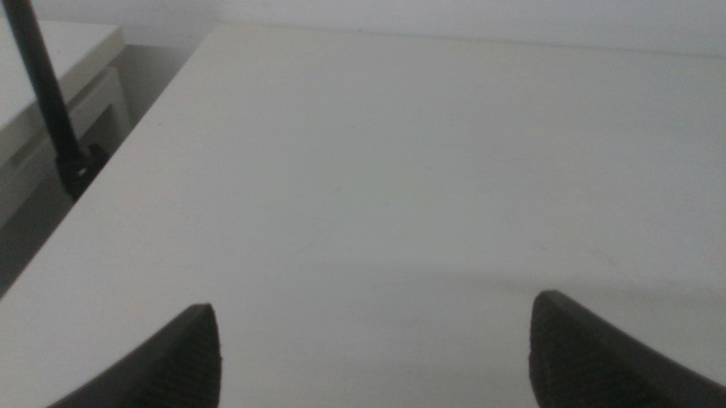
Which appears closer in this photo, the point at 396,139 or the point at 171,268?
the point at 171,268

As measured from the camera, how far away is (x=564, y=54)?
581mm

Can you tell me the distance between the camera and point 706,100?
49.6cm

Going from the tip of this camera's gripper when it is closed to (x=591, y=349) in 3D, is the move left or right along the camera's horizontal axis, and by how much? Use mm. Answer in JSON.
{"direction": "right", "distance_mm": 35}

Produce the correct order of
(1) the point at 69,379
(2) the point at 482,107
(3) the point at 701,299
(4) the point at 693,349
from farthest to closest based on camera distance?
(2) the point at 482,107, (3) the point at 701,299, (4) the point at 693,349, (1) the point at 69,379

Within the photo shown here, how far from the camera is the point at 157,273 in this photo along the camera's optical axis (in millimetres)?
296

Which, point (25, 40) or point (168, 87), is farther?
point (168, 87)

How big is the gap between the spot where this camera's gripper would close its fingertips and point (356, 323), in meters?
0.159

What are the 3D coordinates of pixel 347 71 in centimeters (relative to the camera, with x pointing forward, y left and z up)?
(52.3, 2.1, 13.7)

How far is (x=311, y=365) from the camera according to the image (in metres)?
0.254

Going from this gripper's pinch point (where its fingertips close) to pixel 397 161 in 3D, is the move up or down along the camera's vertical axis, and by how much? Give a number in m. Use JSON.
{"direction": "up", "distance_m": 0.064}

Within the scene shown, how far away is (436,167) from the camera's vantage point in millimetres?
394

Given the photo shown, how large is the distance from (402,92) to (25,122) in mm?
319

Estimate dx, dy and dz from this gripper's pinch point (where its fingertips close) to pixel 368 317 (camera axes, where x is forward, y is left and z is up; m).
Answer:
(0.158, 0.004, -0.032)

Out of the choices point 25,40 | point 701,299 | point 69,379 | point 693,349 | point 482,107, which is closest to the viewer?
point 69,379

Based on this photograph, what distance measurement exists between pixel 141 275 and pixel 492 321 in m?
0.199

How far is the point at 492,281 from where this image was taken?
0.301 metres

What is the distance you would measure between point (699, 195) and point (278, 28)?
468mm

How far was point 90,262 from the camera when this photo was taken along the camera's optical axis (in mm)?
301

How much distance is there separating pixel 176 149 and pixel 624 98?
1.350 ft

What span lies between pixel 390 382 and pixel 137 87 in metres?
0.569

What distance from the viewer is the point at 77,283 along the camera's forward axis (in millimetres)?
289

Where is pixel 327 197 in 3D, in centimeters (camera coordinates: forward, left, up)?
(35.7, 2.9, 0.6)

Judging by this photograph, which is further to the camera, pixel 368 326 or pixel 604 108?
pixel 604 108

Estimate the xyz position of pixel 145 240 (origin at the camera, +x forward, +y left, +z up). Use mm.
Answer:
(316, 137, -21)

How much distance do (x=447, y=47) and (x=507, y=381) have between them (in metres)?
0.431

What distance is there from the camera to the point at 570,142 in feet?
1.404
